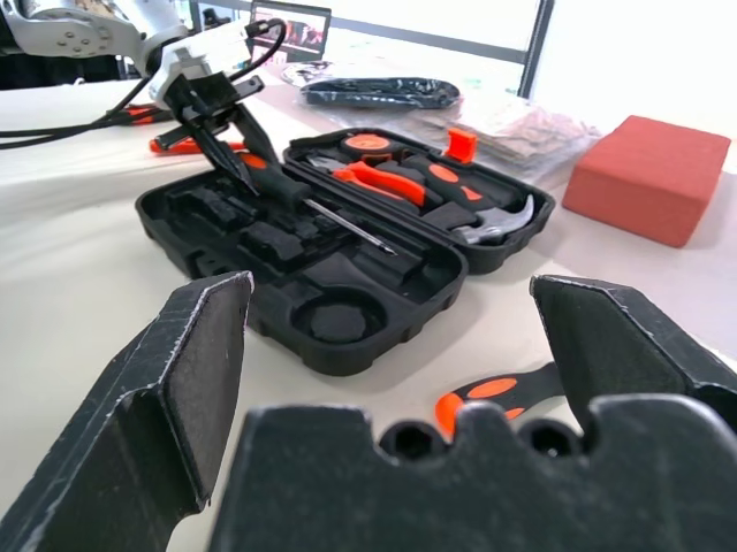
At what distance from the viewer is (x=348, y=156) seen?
47.1 cm

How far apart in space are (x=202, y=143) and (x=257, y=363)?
0.212 m

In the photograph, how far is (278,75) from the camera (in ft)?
2.657

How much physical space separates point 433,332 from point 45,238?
309 mm

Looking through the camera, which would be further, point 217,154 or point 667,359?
point 217,154

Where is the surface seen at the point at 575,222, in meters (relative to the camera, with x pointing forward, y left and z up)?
(0.431, -0.202, 0.049)

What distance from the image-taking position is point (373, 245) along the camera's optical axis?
33.6cm

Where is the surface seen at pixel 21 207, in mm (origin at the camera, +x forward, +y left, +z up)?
(391, 297, 58)

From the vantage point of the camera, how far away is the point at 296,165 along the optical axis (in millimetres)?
428

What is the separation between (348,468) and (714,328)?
372 mm

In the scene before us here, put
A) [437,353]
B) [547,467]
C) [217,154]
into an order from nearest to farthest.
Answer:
[547,467] → [437,353] → [217,154]

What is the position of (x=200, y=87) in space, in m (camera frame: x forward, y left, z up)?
(0.359, 0.128, 0.148)

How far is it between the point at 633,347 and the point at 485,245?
0.292m

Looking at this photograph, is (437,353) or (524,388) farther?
(437,353)

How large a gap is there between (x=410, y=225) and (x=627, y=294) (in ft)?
0.888

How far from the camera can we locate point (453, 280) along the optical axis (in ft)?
1.007

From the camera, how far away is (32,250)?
0.342 metres

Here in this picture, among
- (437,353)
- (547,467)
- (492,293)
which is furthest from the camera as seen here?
(492,293)

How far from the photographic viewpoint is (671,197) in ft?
1.271

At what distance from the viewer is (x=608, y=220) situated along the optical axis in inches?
16.71

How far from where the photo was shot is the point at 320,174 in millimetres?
414

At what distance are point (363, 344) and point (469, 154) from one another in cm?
29.0

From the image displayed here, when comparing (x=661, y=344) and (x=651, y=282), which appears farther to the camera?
(x=651, y=282)
